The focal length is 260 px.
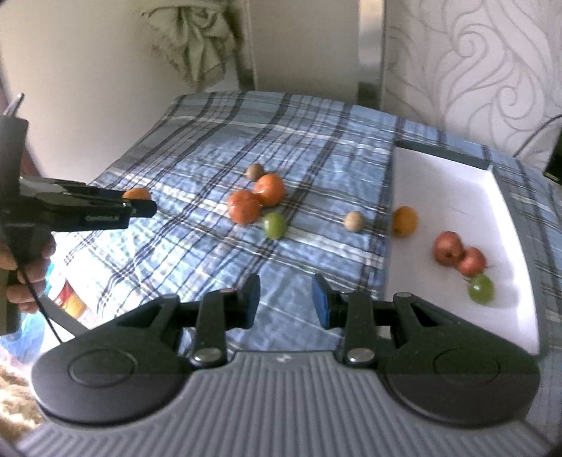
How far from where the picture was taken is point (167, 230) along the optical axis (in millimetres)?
296

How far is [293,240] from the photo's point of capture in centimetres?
28.2

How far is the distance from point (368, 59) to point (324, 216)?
16.02 inches

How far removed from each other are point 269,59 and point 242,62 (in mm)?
80

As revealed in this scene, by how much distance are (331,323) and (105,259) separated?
284mm

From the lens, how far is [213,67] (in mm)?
584

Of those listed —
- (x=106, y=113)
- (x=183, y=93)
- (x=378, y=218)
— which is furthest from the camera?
(x=183, y=93)

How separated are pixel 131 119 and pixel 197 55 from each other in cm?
23.6

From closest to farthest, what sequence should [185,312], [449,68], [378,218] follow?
[185,312] < [378,218] < [449,68]

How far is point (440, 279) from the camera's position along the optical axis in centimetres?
22.2

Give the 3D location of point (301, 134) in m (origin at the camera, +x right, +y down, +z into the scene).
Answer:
(0.029, -0.146, 0.451)

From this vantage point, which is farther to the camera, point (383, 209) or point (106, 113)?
point (106, 113)

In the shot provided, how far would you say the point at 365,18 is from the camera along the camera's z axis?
411 millimetres

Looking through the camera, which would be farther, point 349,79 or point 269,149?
point 349,79

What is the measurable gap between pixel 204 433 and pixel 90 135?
0.679 m

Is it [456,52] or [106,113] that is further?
[106,113]

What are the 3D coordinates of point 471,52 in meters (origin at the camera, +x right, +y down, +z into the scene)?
(0.413, -0.362, 0.380)

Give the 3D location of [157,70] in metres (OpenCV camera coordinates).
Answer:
(-0.336, -0.385, 0.554)

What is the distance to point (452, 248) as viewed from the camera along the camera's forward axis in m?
0.217

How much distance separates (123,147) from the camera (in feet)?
1.868

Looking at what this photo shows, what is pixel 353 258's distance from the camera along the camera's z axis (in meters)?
0.258

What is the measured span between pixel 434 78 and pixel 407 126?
0.625 ft

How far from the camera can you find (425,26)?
398 millimetres
